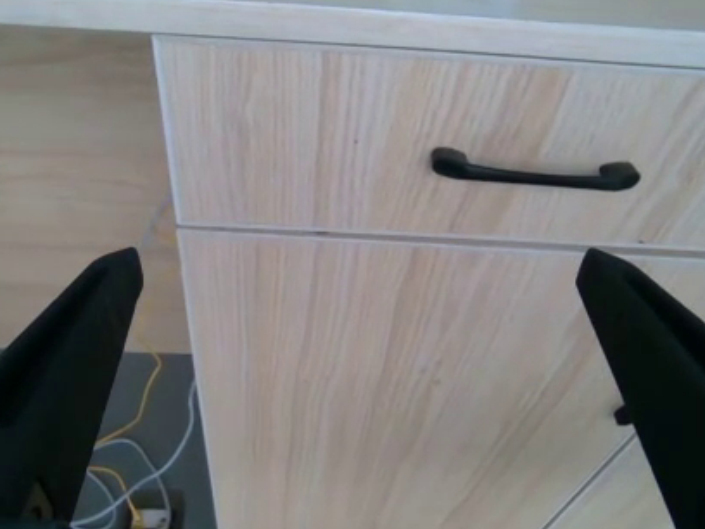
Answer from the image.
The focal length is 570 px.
**Question:** In the actual world, pixel column 491, row 127 is how far from pixel column 536, row 52? Use centimeters. Just the number.
**Answer:** 4.4

**Question:** Between pixel column 553, row 28 and pixel column 166, row 458, how far is it? Use centimeters. Just the number.
**Answer:** 109.4

**Question:** From the camera's point of view, is pixel column 510, row 213 more than 70cm away? Reply YES or NO.
**Answer:** NO

**Question:** Who's closer to the camera, pixel column 553, row 28 or pixel column 329, row 222?
**Answer:** pixel column 553, row 28

**Question:** Which lies at a shorter distance from the camera: pixel column 491, row 127 or pixel column 641, row 374?
**Answer:** pixel column 641, row 374

